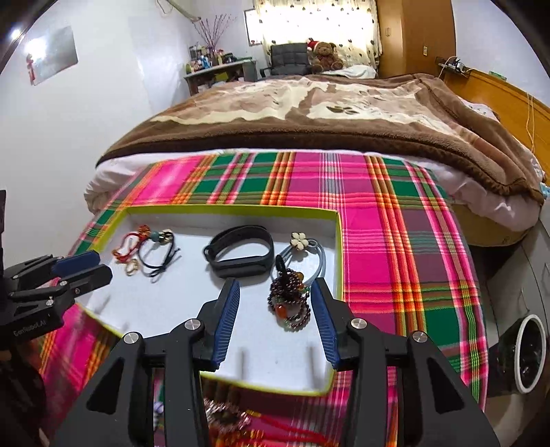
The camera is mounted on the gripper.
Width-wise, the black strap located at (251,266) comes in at 0.066 m.
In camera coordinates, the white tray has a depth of 0.136 m.
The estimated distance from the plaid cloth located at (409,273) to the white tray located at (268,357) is 0.143 m.
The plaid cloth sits 0.164 m from the camera.
